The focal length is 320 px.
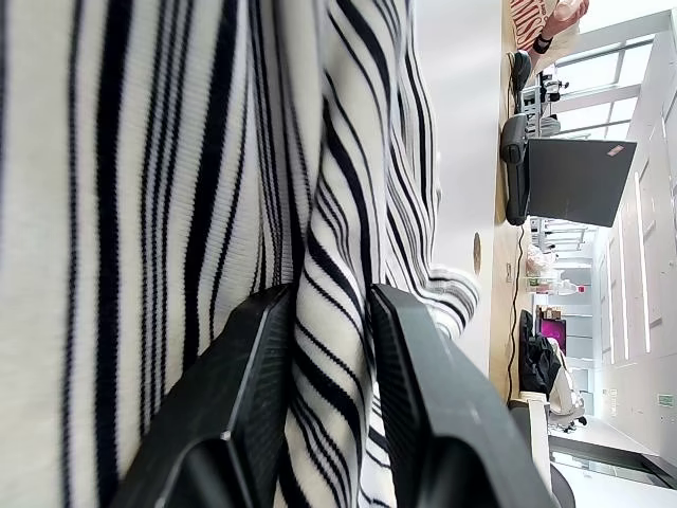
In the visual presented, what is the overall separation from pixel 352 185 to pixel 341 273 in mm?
26

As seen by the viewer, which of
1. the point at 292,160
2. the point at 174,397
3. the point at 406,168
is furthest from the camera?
the point at 406,168

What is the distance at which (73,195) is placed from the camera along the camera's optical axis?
0.063 meters

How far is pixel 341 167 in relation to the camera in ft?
0.299

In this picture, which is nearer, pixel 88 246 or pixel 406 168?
pixel 88 246

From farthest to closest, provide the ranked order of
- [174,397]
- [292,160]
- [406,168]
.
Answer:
1. [406,168]
2. [292,160]
3. [174,397]

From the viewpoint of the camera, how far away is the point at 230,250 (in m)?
0.086

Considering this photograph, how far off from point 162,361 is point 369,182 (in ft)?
0.233

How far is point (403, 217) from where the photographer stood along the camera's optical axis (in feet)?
0.490

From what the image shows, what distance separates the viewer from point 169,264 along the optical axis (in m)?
0.080

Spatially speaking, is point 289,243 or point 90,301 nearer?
point 90,301

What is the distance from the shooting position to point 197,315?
3.11 inches

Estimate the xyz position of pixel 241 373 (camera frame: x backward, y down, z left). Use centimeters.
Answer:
(-6.2, 1.9, 1.8)

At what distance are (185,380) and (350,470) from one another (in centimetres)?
4.8

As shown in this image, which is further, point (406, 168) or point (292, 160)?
point (406, 168)

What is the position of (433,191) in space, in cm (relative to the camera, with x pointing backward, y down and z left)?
(-17.3, -4.5, -5.2)

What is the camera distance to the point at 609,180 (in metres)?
0.783

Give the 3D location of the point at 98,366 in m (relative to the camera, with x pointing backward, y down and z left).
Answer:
(-0.068, 0.020, 0.050)

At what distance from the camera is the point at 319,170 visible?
92 mm

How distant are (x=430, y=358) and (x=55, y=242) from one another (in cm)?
7.6

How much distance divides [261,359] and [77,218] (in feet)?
0.152

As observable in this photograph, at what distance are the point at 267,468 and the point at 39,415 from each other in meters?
0.045

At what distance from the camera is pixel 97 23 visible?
61mm
